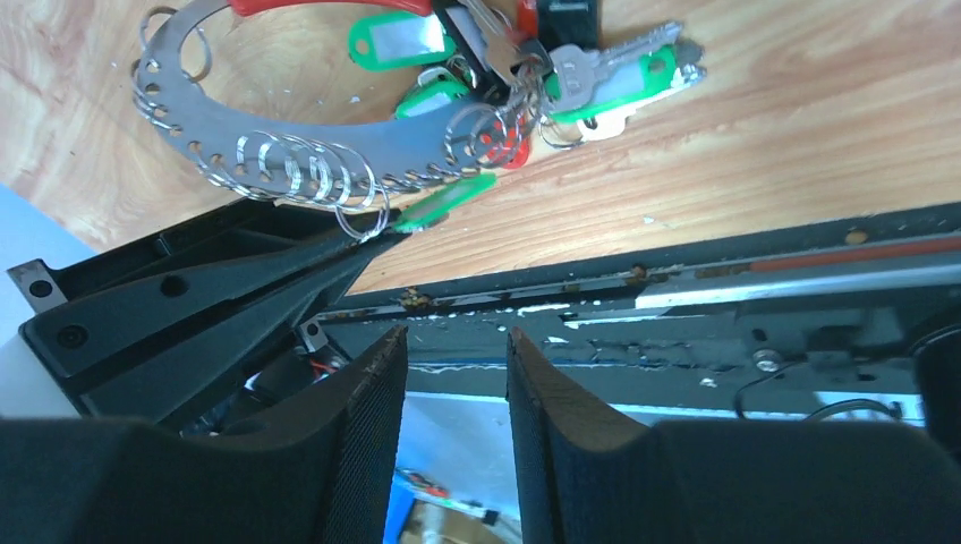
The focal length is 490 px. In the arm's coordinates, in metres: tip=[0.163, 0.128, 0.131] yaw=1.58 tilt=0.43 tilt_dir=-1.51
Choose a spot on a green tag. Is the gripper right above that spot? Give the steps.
Green tag: at (398, 39)
Spot straight below the gripper: (573, 127)
Offset right in the image ~ -0.074 m
Offset up in the image ~ 0.033 m
Image right, in the arm's axes = (cos(yaw), sin(yaw)) = (cos(1.58), sin(1.58)) = (-0.009, 1.000)
Image up, in the arm's axes = (-sin(yaw), cos(yaw)) = (-1.000, -0.009)
Move = offset right * image right + offset up * image up = -0.074 * (-0.009, 1.000) + 0.033 * (-1.000, -0.009) = (-0.032, -0.074) m
Goal = tip + move = (0.163, 0.128) + (-0.032, -0.074) = (0.131, 0.054) m
Distance to move = sqrt((-0.032)**2 + (-0.074)**2) = 0.081 m
Lined up (within 0.02 m)? 0.081 >= 0.02, so no
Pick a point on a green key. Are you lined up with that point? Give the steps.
Green key: at (422, 215)
Spot straight below the gripper: (573, 127)
Offset right in the image ~ -0.031 m
Offset up in the image ~ 0.005 m (measured parallel to the ground, though from here the point appears below the landing spot)
Image right, in the arm's axes = (cos(yaw), sin(yaw)) = (cos(1.58), sin(1.58)) = (-0.009, 1.000)
Image up, in the arm's axes = (-sin(yaw), cos(yaw)) = (-1.000, -0.009)
Move = offset right * image right + offset up * image up = -0.031 * (-0.009, 1.000) + 0.005 * (-1.000, -0.009) = (-0.005, -0.031) m
Goal = tip + move = (0.163, 0.128) + (-0.005, -0.031) = (0.158, 0.097) m
Distance to move = sqrt((-0.005)**2 + (-0.031)**2) = 0.031 m
Lined up (within 0.02 m)? 0.031 >= 0.02, so no
